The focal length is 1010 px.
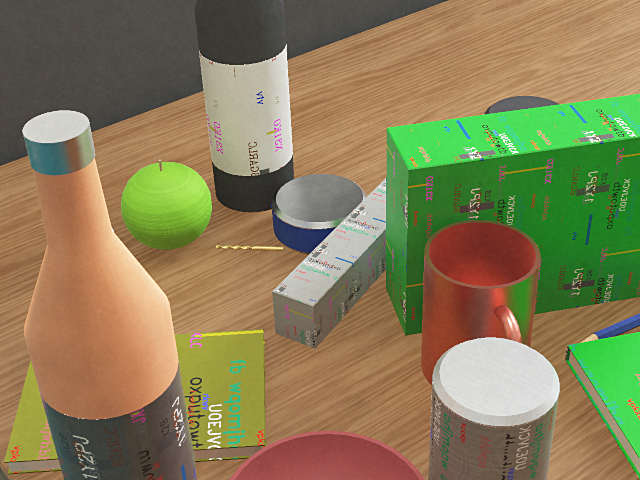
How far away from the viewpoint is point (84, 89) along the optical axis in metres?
1.058

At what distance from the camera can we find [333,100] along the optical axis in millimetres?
1103

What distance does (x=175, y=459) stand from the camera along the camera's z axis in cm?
56.3

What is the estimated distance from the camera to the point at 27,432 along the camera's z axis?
0.700 metres

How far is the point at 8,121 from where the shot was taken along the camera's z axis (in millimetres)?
1020

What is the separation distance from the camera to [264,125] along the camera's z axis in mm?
883

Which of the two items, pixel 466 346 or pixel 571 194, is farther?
pixel 571 194

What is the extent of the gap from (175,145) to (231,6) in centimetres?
24.8

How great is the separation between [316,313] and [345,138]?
32.0 centimetres

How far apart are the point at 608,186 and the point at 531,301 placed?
0.116m

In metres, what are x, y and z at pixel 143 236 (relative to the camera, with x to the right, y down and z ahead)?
(-0.151, -0.003, 0.858)

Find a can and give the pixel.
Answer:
[312,209]

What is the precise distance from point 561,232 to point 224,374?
0.273m

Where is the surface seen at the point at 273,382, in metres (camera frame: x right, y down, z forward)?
(-0.035, 0.106, 0.749)

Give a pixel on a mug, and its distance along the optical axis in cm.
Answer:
[475, 305], 67.3 cm

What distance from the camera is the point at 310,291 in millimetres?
765

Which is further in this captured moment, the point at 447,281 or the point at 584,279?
the point at 584,279

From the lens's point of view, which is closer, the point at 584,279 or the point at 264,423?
the point at 264,423

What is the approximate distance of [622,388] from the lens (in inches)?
27.93
